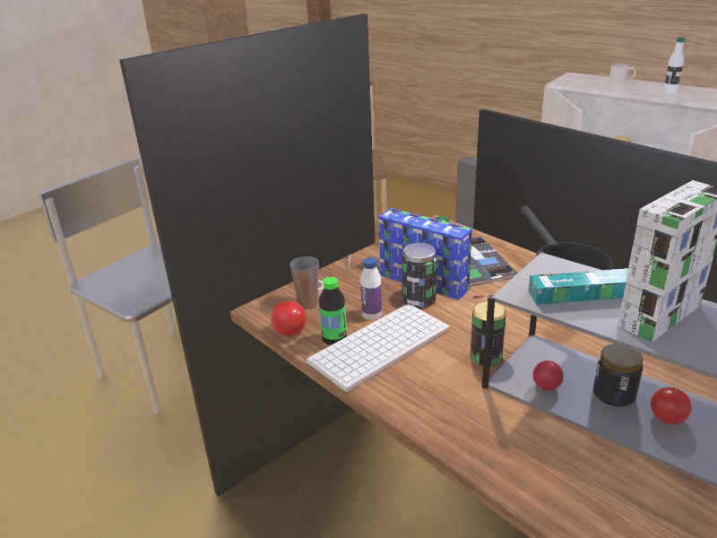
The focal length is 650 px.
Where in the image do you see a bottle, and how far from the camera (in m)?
(332,312), 1.369 m

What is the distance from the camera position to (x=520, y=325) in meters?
1.45

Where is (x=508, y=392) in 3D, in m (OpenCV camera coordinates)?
(0.289, 0.237, 1.244)

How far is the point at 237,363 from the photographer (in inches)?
79.36

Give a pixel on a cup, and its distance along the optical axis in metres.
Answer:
(306, 281), 1.490 metres

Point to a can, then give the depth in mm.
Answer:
[480,333], 1284 mm

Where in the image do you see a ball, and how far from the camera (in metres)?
(548, 375), 1.212 metres

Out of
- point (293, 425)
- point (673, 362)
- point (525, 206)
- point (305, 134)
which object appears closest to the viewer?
point (673, 362)

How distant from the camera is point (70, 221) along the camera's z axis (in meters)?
2.44

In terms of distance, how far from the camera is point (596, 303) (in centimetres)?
113.6

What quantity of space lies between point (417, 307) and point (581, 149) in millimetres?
658

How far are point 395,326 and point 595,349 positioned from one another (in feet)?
1.39

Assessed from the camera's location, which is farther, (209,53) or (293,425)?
(293,425)

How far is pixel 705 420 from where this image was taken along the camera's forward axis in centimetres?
115.8

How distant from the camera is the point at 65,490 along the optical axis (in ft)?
7.29

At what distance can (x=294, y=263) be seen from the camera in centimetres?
152.0

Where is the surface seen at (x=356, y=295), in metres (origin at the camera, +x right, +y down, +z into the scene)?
(-0.005, 0.065, 1.584)

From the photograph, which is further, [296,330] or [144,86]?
[144,86]

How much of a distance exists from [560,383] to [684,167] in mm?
695

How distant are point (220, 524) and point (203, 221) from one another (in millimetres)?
998

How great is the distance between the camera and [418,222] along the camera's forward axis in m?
1.54
